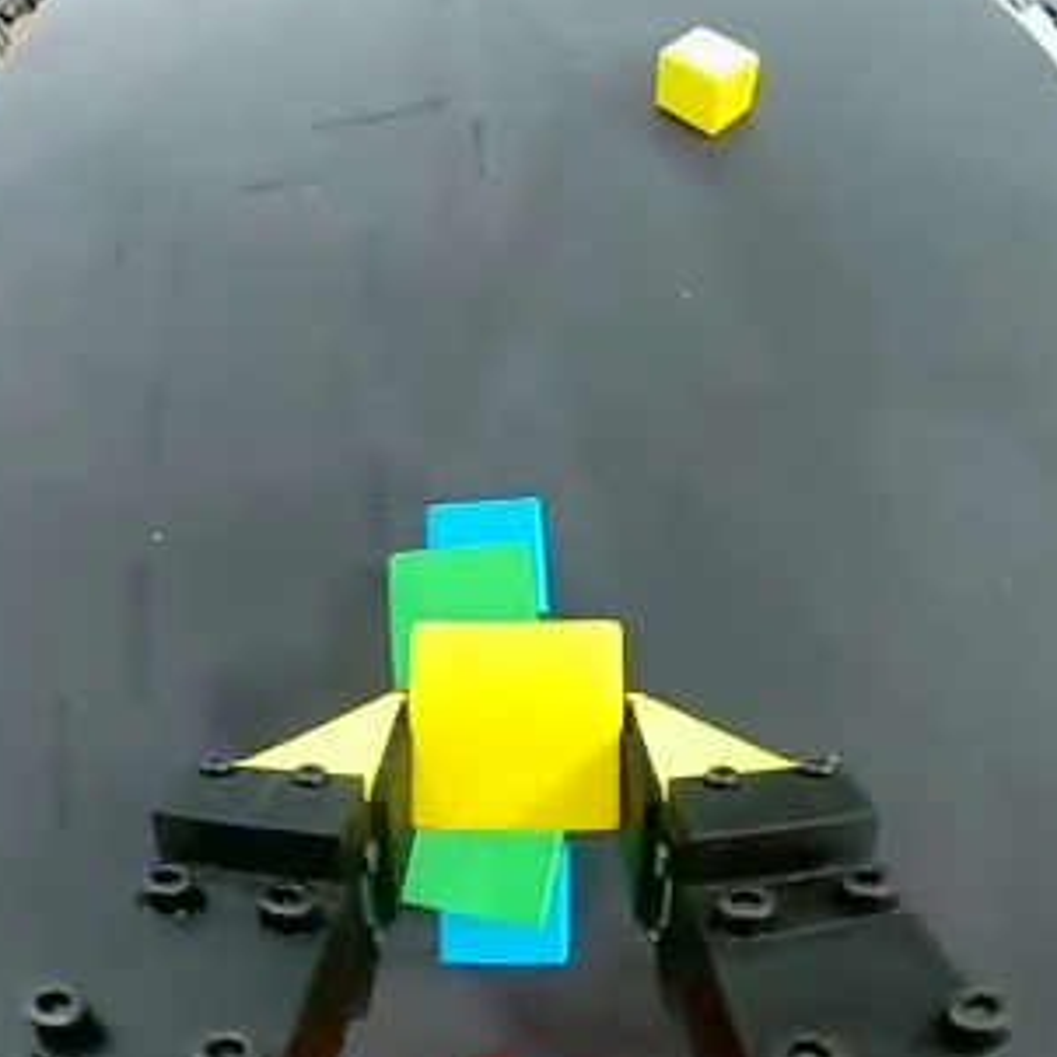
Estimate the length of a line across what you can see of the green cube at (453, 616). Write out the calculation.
Physical size ≈ 3.1 cm
Edges: (389, 621), (535, 610)
Size in pixels = √((535 − 389)² + (621 − 610)²) = 146 px
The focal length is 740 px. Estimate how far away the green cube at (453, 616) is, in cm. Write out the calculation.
Distance = focal length × physical size / size in pixels = 740 × 3.1 / 146 = 15.7 cm
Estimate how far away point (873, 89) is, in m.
0.298
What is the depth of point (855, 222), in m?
0.261
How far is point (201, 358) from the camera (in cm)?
25.6
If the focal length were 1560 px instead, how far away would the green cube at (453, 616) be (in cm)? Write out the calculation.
Distance = focal length × physical size / size in pixels = 1560 × 3.1 / 146 = 33.1 cm
